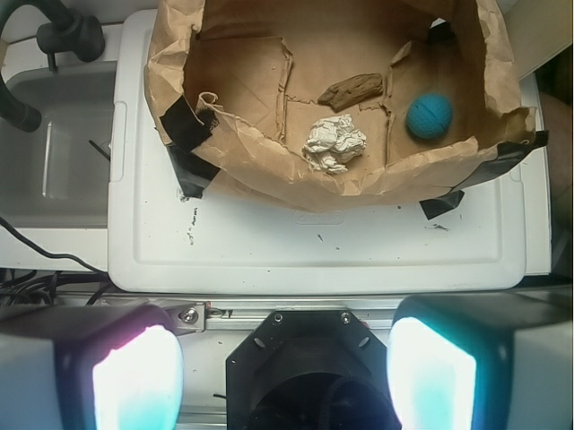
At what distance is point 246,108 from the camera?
11.30 inches

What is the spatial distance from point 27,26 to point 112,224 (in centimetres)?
27.3

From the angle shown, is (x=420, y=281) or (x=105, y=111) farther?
(x=105, y=111)

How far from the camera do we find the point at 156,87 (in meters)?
0.17

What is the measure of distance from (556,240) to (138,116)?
45.1 cm

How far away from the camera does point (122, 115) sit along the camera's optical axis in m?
0.29

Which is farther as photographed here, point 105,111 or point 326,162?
point 105,111

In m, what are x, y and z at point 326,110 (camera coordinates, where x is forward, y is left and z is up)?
(0.291, -0.053, 0.108)

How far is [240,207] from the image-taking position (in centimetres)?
28.7

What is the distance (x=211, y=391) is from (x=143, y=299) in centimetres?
11.1

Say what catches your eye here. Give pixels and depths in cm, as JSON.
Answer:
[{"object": "brown wood chip", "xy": [352, 89], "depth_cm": 27.7}, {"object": "brown paper bag tray", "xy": [270, 169], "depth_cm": 16.4}, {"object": "blue ball", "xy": [428, 116], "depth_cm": 25.7}, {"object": "white plastic lid", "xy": [314, 246], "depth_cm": 28.3}, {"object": "crumpled white paper wad", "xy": [334, 141], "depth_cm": 24.6}]

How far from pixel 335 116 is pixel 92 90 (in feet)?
0.94

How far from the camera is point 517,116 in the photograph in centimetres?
17.6

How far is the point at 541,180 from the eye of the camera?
0.28 meters

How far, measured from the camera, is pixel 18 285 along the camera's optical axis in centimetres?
29.2

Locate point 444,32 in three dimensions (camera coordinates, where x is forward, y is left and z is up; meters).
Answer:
(0.269, -0.167, 0.182)

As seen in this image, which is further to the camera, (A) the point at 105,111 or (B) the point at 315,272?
(A) the point at 105,111

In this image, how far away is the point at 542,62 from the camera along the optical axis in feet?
0.81
